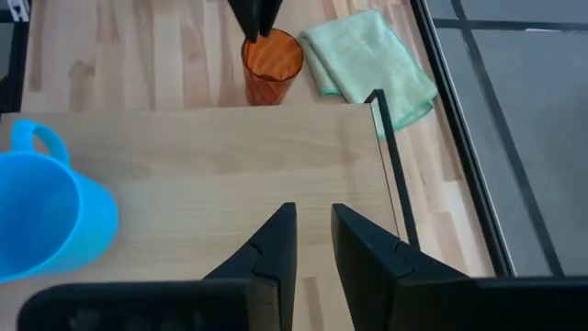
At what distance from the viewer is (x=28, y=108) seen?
439 mm

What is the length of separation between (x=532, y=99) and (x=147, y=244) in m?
2.464

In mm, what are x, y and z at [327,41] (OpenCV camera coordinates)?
(66, -238, 570)

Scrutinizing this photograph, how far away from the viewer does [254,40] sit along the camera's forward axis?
0.330 meters

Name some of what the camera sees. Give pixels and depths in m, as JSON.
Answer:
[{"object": "blue mug", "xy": [46, 221], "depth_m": 0.268}, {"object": "green cloth", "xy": [373, 60], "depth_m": 0.580}, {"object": "translucent red cup", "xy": [271, 62], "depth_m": 0.473}, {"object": "shelf", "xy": [220, 175], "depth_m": 0.325}]

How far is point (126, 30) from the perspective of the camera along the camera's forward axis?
0.508m

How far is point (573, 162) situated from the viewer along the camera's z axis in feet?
6.134

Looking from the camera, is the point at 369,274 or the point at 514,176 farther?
the point at 514,176

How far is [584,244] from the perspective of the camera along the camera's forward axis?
1707 mm

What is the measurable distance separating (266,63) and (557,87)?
2458 millimetres

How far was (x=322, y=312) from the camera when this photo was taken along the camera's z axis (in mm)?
442

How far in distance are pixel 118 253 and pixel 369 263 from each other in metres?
0.289

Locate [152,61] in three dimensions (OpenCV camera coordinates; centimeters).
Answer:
(-24.0, -17.8, 50.2)

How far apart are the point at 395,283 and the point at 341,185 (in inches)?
11.48

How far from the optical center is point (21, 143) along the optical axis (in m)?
0.218

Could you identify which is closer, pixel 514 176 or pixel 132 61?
pixel 132 61

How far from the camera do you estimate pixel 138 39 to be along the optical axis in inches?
20.01

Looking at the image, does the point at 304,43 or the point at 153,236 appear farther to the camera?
the point at 304,43
